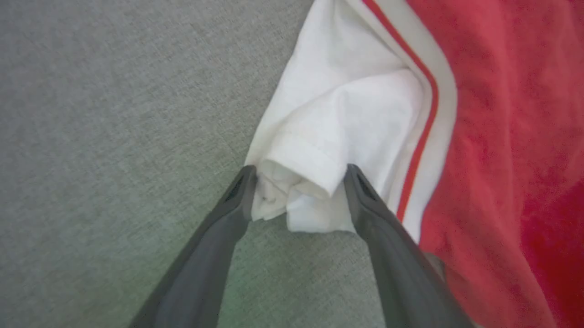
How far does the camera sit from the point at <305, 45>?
about 4.1 inches
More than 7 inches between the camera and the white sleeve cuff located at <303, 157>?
nope
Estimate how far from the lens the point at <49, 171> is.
about 3.3 inches
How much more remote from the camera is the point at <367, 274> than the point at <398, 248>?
about 1.5 inches
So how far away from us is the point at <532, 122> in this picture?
about 5.1 inches
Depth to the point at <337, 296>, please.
about 3.8 inches
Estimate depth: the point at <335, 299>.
about 3.8 inches
